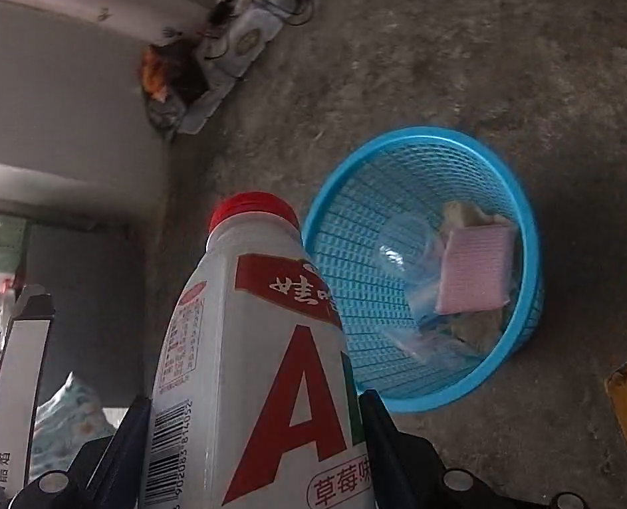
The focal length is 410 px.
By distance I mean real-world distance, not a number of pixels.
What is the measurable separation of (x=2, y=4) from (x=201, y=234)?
1176 mm

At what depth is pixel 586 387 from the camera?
379 mm

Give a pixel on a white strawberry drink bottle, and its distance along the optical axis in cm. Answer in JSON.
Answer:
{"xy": [257, 460], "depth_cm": 8.0}

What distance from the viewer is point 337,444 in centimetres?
9.0

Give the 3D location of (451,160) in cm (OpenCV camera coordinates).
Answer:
(13.3, -9.1, 37.2)

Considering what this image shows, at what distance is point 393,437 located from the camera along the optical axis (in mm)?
93

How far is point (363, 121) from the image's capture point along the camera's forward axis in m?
0.707

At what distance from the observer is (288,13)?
3.022 ft

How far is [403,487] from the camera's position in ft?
0.252

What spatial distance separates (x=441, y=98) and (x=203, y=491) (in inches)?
25.21

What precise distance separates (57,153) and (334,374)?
1281mm

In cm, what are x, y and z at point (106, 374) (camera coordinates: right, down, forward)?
(-63.8, 36.5, 111.1)

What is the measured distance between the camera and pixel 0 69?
93.5cm

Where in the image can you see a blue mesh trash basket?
(505, 179)

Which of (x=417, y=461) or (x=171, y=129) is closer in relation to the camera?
(x=417, y=461)

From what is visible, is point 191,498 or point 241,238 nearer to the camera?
point 191,498

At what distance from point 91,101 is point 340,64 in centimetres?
88.2

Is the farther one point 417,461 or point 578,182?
point 578,182

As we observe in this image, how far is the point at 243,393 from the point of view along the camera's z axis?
9.2 cm
